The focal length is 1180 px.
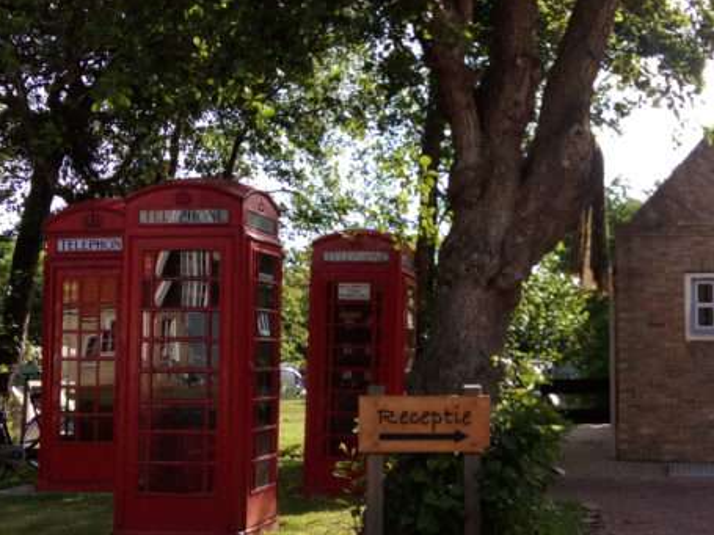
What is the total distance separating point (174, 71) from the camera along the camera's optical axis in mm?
10985

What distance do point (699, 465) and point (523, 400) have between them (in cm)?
809

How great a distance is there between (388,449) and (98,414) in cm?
563

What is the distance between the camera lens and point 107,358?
42.8 feet

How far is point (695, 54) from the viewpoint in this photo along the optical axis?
12.9m

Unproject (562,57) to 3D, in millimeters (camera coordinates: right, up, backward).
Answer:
(1755, 1793, -9969)

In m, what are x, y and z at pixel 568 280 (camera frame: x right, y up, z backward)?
(3.68, -0.22, -20.23)

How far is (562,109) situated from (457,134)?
2.95 ft

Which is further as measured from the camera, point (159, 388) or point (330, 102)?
point (330, 102)

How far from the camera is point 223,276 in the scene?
9.83 metres

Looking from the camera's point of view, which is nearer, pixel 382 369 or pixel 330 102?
pixel 382 369

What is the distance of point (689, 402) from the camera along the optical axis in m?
16.7

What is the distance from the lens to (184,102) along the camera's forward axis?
12.3m

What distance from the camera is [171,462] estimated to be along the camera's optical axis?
9.95 m

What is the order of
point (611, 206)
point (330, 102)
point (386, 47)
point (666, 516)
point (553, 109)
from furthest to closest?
point (611, 206)
point (330, 102)
point (386, 47)
point (666, 516)
point (553, 109)

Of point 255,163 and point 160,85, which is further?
point 255,163

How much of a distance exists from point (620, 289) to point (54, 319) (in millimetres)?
8232

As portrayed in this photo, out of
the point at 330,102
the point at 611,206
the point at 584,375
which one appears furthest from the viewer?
the point at 611,206

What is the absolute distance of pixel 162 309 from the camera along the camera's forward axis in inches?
391

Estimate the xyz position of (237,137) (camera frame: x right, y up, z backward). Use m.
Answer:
(-2.04, 2.24, -20.48)

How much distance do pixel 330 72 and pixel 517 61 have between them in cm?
970

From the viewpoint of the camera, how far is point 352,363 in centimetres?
1275

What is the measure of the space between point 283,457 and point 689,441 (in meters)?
6.08
